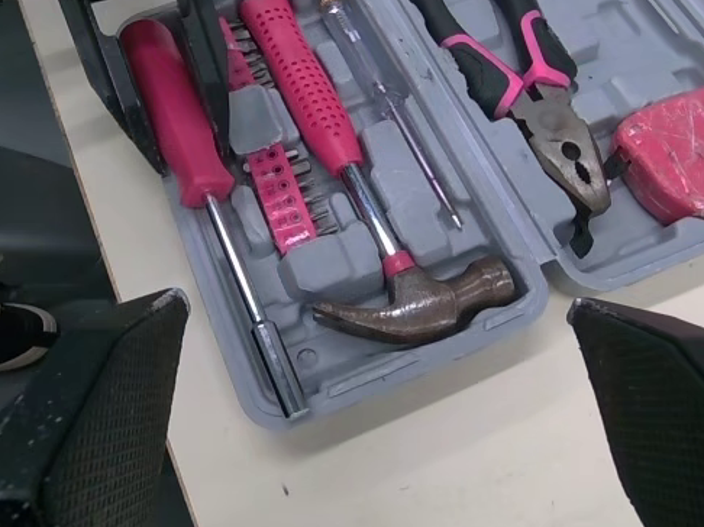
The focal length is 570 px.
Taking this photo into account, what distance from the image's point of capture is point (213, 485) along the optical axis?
0.670 ft

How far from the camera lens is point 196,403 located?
216mm

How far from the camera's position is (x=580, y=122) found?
0.800ft

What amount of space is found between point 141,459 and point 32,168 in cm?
37.8

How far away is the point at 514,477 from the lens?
0.674ft

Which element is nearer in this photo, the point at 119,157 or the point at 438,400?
the point at 438,400

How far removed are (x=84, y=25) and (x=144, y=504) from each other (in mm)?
189

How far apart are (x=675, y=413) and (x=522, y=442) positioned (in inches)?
5.78

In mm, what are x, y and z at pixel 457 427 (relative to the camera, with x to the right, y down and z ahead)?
(39, 62, 212)

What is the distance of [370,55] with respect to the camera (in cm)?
26.2

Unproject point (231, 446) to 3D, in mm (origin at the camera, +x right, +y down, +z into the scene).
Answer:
(-45, 69, 210)

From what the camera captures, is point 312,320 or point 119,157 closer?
point 312,320

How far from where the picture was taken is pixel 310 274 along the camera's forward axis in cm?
21.7

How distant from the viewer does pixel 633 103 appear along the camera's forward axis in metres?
0.250

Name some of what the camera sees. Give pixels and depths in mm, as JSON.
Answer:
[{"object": "hammer", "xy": [309, 102], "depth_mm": 244}, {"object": "tool case", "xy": [342, 255], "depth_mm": 220}]

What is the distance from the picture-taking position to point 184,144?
0.709 ft

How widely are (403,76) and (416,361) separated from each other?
0.127 m

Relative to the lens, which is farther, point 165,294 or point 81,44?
point 81,44
